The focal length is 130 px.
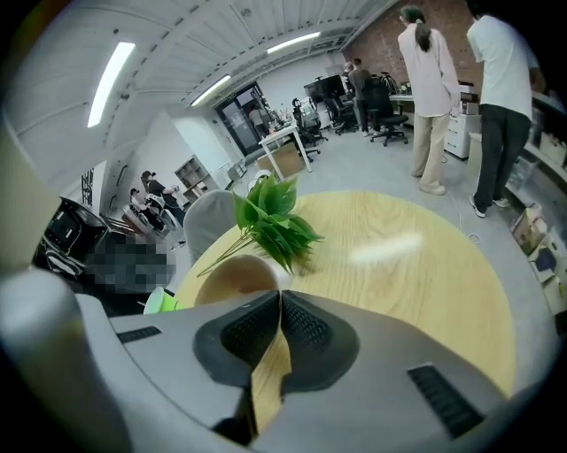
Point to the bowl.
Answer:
[232, 282]

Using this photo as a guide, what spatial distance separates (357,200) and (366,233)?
82 millimetres

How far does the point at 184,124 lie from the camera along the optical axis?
253.6cm

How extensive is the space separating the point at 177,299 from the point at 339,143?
11.273 feet

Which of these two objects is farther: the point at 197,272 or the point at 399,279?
the point at 197,272

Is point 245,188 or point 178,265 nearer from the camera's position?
point 178,265

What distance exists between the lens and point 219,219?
0.594 meters

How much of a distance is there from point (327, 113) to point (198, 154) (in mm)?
4389

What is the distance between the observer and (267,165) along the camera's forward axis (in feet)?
7.168

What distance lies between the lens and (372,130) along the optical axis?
2.221 meters

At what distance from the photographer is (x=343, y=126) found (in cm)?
314.7

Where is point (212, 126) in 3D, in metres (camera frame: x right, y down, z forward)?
(-2.334, -3.294, 3.601)

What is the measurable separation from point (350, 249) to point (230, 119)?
6.105 metres

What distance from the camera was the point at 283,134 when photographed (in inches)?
67.09

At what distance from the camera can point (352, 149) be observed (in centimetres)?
215.6

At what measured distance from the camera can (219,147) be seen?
12.360 ft

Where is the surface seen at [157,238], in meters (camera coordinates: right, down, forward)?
(-3.646, 0.411, 3.066)

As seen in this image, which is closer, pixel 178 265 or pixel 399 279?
pixel 399 279
